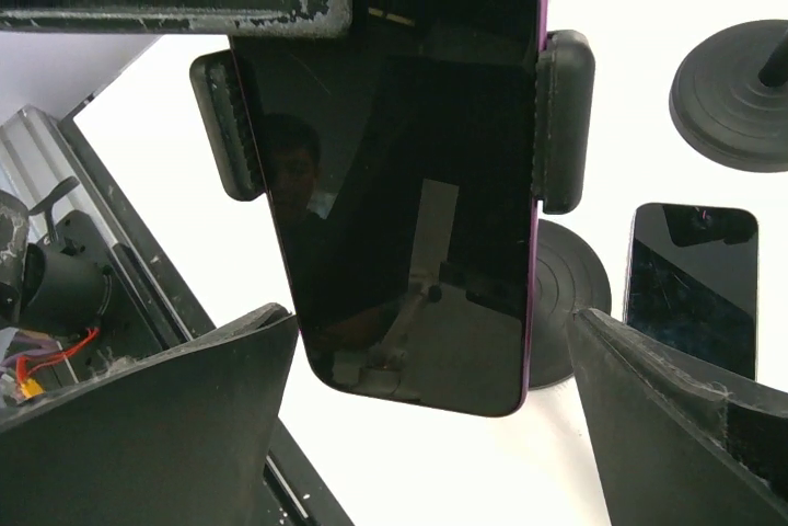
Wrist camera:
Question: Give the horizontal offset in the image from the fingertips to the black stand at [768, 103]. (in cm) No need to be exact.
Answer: Right by 21 centimeters.

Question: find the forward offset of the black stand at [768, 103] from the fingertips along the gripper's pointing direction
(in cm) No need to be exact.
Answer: 18 centimeters.

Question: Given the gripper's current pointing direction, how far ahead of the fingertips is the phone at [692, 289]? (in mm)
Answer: 84 millimeters.

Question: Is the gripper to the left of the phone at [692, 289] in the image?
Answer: Yes.

